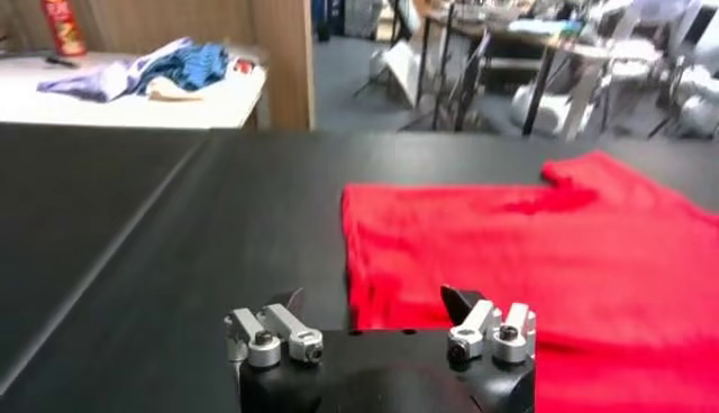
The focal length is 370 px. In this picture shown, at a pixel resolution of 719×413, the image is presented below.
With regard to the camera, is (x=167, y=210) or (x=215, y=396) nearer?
(x=215, y=396)

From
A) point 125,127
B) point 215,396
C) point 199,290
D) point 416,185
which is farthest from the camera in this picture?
point 125,127

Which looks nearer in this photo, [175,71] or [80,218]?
[80,218]

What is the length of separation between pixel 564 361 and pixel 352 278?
196mm

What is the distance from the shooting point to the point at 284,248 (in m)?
0.41

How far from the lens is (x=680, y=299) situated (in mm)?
358

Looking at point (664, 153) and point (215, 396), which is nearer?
point (215, 396)

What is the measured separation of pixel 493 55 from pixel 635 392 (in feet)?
13.56

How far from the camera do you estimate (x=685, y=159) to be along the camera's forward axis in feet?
2.17

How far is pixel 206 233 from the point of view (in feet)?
1.38

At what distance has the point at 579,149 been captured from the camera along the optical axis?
67.1 cm

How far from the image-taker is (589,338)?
1.026 feet

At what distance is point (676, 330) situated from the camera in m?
0.32

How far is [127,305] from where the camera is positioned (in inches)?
12.95

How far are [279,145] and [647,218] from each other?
54.4 centimetres

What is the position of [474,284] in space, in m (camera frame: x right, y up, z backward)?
(0.114, -0.076, -0.366)

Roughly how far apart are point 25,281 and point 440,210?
17.54 inches

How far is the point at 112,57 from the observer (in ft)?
3.55

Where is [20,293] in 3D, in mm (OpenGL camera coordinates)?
(-311, -79, -335)

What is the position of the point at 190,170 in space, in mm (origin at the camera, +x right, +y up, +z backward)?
(-250, 55, -542)

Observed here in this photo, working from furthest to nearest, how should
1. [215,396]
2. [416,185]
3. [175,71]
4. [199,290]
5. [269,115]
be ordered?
[269,115]
[175,71]
[416,185]
[199,290]
[215,396]

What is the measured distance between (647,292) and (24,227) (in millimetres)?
672

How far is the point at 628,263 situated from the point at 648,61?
4.854ft
